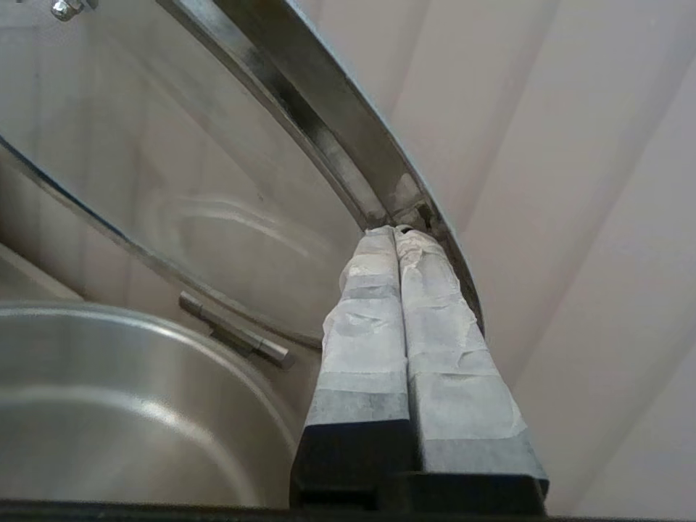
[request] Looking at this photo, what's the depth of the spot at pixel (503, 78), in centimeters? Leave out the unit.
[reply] 26
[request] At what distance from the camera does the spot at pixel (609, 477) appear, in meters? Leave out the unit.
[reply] 0.30
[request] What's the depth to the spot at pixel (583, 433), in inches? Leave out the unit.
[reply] 12
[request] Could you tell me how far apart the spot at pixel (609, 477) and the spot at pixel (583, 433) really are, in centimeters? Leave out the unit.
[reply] 3
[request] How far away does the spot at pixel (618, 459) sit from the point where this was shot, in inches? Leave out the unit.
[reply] 12
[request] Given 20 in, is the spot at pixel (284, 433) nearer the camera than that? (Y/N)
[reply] Y
